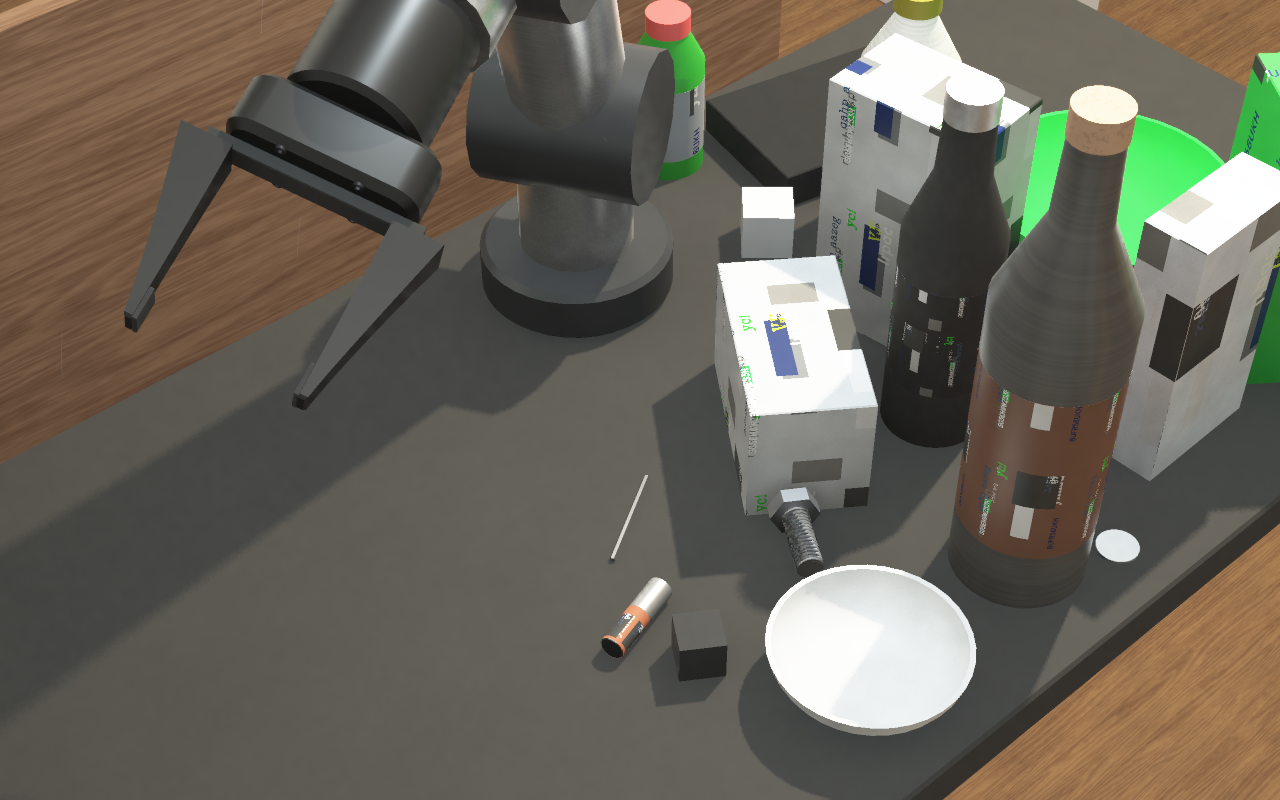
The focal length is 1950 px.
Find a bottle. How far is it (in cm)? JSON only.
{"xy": [1052, 376], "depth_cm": 93.7}
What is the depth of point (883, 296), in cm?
118.1
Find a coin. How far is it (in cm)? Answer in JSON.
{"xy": [1117, 546], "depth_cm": 108.2}
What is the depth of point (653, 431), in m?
1.152
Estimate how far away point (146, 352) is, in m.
1.483
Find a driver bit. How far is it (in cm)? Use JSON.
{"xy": [629, 518], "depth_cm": 109.7}
